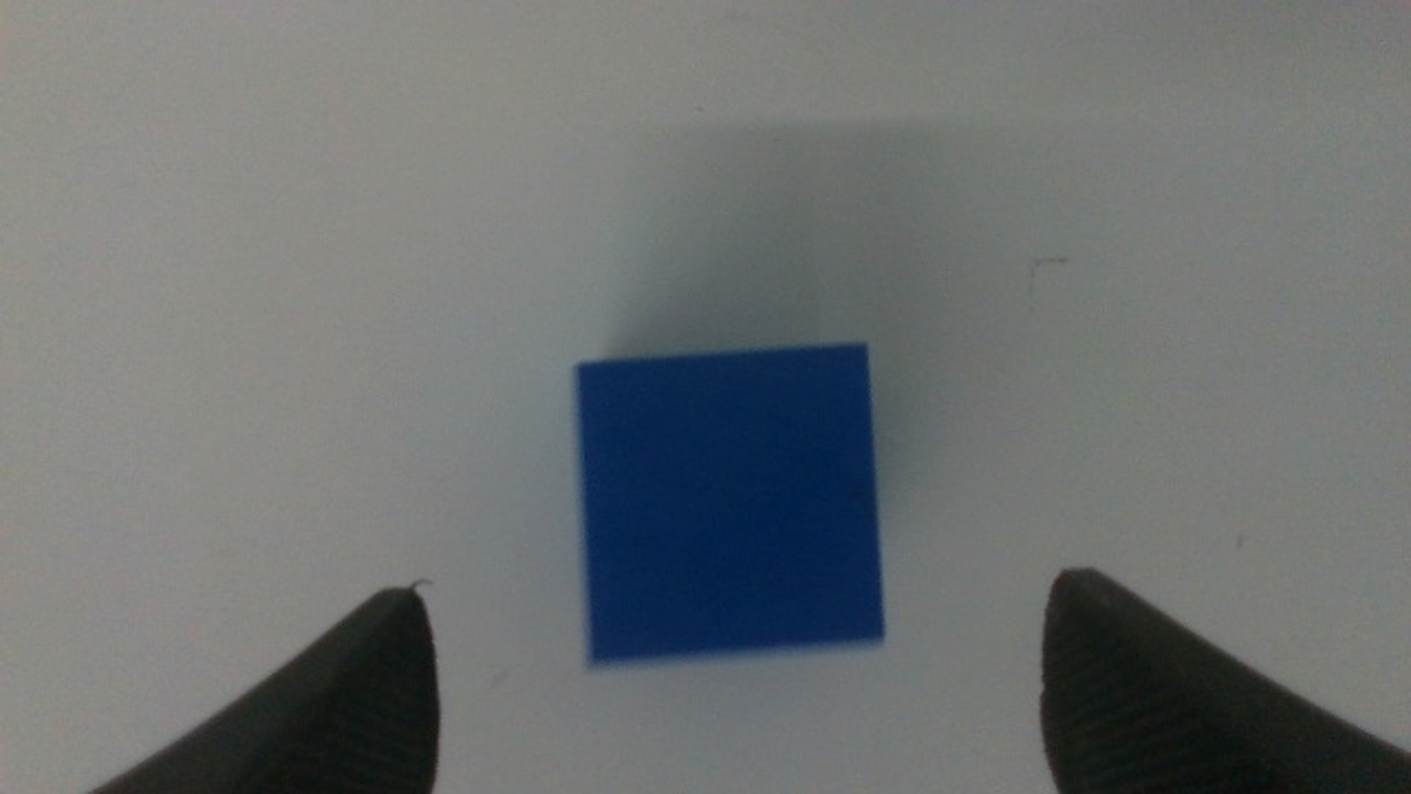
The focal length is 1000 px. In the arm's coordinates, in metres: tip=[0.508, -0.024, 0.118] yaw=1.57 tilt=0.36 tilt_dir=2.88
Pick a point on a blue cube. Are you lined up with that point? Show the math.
Blue cube: at (728, 506)
Where the gripper would land: (703, 576)
Error right in the image ≈ 0.005 m
Error up in the image ≈ 0.011 m
Image right, in the arm's axes = (cos(yaw), sin(yaw)) = (cos(1.57), sin(1.57)) = (0.001, 1.000)
Image up, in the arm's axes = (-sin(yaw), cos(yaw)) = (-1.000, 0.001)
Move = error right * image right + error up * image up = 0.005 * (0.001, 1.000) + 0.011 * (-1.000, 0.001) = (-0.011, 0.005) m
New position = tip + move = (0.508, -0.024) + (-0.011, 0.005) = (0.497, -0.019) m
Distance to move = sqrt((-0.011)^2 + 0.005^2) = 0.012 m
Lined up (within 0.02 m)? 0.012 < 0.02, so yes
